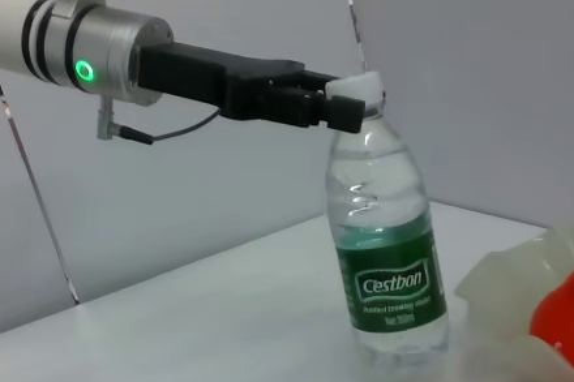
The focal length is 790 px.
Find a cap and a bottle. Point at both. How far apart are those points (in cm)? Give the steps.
Cap: pixel (365, 86), depth ≈ 46.2 cm
Bottle: pixel (377, 202), depth ≈ 47.1 cm
Difference across the image ≈ 6.8 cm
Depth difference = 47.1 − 46.2 = 0.9 cm
Straight-line distance = √(difference across the image² + depth difference²) = √(6.8² + 0.9²) = 6.9 cm
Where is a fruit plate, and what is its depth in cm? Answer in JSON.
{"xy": [508, 284], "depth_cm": 54.2}
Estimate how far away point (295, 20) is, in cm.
90.9
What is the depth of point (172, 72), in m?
0.49
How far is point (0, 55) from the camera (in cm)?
52.7
